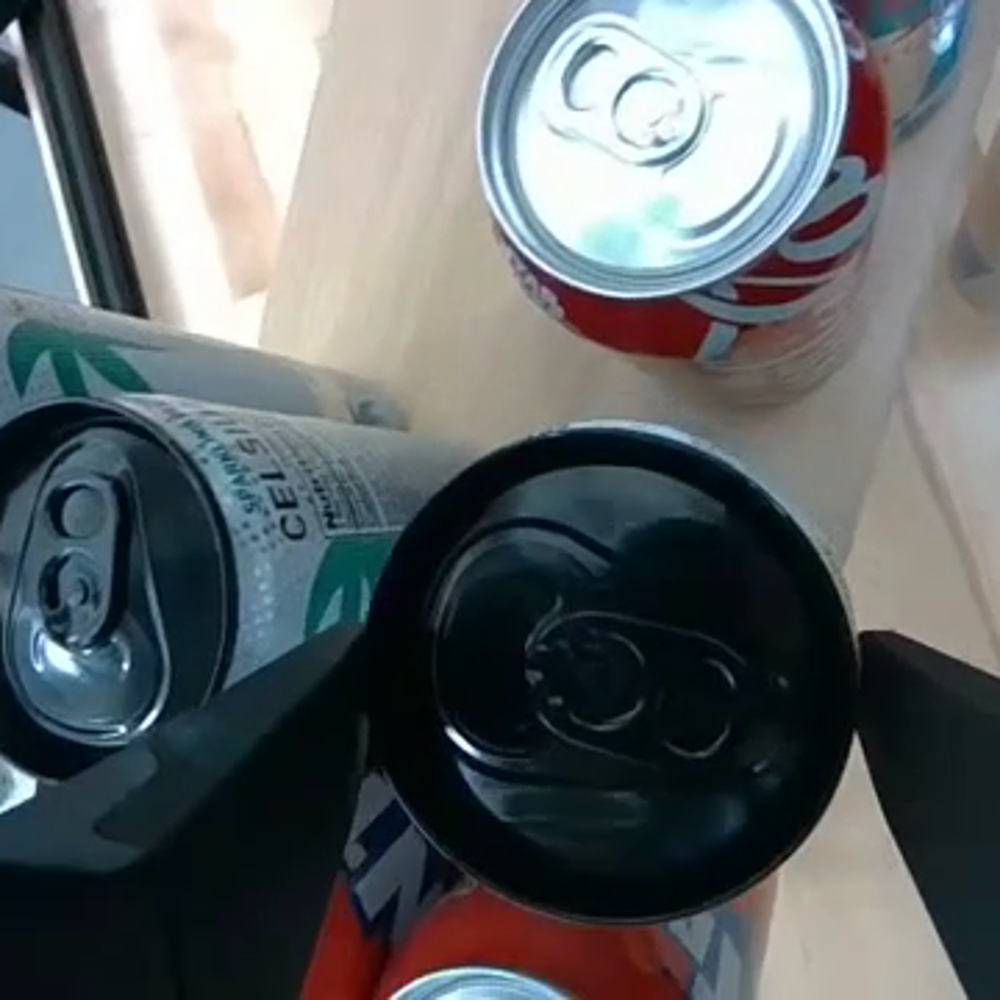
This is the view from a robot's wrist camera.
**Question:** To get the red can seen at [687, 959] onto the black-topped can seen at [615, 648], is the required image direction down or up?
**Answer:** up

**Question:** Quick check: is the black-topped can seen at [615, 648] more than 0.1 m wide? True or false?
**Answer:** False.

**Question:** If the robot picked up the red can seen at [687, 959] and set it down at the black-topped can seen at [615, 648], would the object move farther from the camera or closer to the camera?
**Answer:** closer

